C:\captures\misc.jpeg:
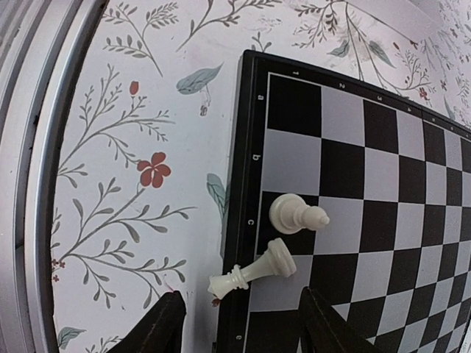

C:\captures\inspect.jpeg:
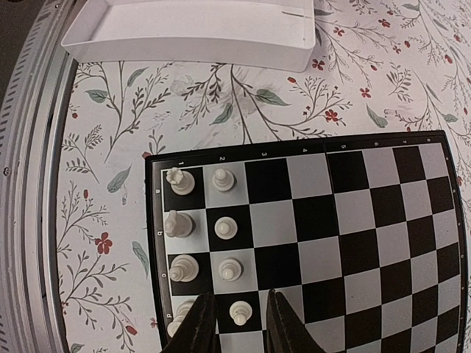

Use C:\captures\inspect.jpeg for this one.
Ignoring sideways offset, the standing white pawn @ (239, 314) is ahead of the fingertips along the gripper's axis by 3.0 cm.
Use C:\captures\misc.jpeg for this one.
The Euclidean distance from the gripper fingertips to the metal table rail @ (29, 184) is 13.2 cm.
